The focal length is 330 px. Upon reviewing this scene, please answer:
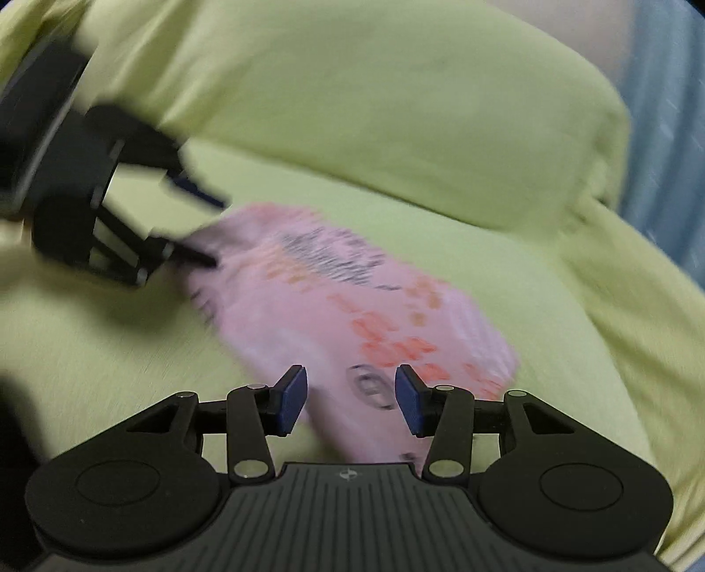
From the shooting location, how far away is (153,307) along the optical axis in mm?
242

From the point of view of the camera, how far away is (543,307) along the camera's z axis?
434 millimetres

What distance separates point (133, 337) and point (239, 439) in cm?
20.9

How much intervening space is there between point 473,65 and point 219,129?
18.33 inches

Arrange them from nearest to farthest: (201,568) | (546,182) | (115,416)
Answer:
1. (201,568)
2. (115,416)
3. (546,182)

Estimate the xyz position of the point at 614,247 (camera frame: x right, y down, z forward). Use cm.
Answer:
(42.7, -9.2, 41.0)

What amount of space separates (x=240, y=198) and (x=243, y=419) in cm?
43.2

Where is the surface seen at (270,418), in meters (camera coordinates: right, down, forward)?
(-0.025, 0.035, 0.093)

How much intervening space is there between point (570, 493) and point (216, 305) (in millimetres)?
262

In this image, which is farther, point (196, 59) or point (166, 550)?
point (196, 59)

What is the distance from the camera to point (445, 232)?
0.532 metres

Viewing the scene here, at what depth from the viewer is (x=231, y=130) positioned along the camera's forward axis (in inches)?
20.30

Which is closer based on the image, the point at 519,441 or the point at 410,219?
the point at 519,441

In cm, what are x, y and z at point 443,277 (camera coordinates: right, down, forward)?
(11.5, -3.4, 40.9)

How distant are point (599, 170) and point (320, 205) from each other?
1.784 ft

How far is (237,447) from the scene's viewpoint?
2.53 inches

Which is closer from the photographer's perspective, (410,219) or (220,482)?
(220,482)

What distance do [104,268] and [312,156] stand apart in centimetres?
41.9

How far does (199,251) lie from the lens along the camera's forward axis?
25.8 centimetres

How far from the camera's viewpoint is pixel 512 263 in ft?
1.697

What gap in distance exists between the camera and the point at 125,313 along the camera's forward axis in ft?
0.754

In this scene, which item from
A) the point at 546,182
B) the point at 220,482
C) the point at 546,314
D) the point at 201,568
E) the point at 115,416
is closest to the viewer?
the point at 201,568

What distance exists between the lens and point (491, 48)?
391 millimetres
